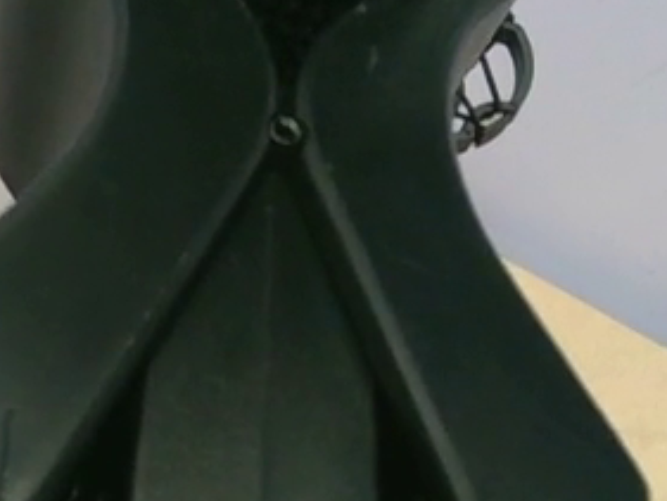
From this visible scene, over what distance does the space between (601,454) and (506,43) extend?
416 mm

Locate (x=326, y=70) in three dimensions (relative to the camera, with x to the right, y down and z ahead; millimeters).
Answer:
(-1, -14, 83)

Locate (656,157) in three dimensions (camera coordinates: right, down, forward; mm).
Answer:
(200, -56, 699)

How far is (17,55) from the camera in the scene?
0.10 metres

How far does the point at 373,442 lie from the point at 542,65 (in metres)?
0.67

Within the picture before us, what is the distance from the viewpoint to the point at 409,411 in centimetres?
7.1

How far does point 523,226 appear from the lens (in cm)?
76.4

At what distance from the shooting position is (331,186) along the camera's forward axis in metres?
0.08

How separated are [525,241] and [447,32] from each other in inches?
27.06

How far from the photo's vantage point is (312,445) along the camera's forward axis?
0.07m

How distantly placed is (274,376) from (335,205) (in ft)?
0.05

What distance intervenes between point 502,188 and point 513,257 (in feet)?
0.17

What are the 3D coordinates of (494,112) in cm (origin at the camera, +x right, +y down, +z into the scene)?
(6.4, -5.5, 44.5)

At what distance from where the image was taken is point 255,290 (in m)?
0.07

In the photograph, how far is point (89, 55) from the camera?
0.09 m

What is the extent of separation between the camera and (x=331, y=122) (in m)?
0.08

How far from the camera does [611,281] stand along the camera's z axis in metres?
0.74

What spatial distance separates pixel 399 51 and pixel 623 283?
2.220 feet
